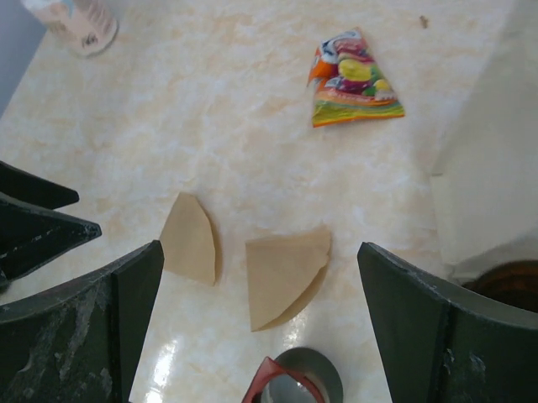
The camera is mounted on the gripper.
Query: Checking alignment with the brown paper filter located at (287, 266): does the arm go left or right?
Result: right
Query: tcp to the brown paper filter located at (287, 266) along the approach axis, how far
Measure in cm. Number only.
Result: 12.0
